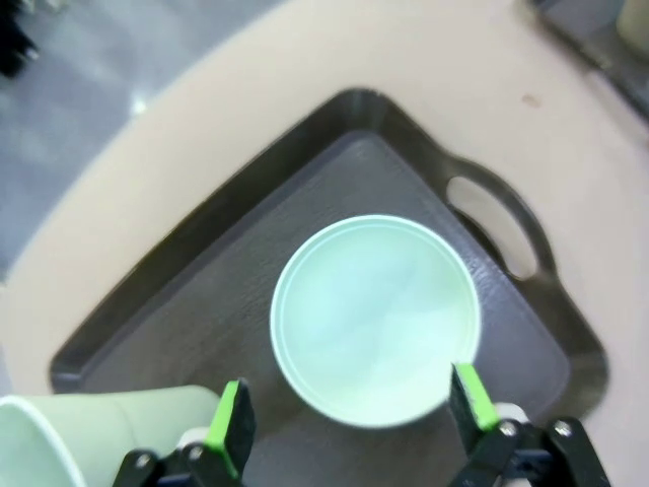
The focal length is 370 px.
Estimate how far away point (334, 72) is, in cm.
28.6
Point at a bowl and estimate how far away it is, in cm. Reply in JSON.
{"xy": [375, 321], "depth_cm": 23.0}
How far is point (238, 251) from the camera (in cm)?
27.3
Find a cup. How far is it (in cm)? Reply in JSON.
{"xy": [60, 442], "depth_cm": 10.2}
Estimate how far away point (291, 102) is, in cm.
28.9
